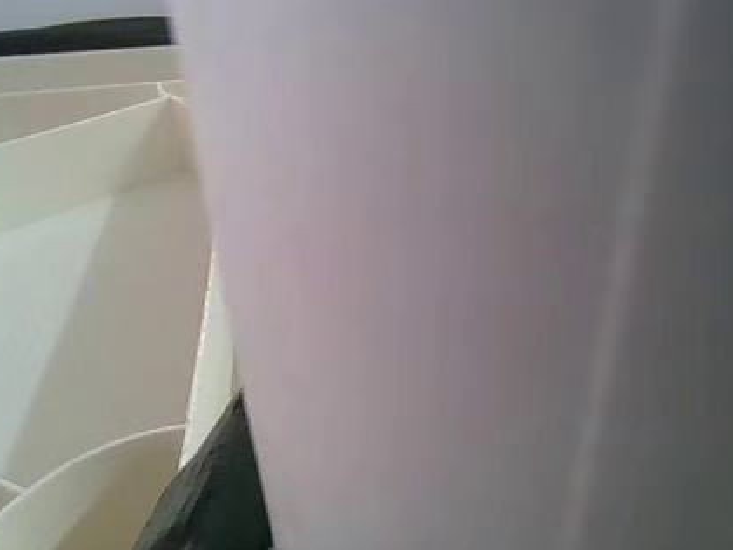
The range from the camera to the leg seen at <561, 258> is 44 millimetres.
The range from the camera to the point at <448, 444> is 53 millimetres.
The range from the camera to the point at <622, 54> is 38 millimetres.
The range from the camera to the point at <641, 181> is 41 millimetres.
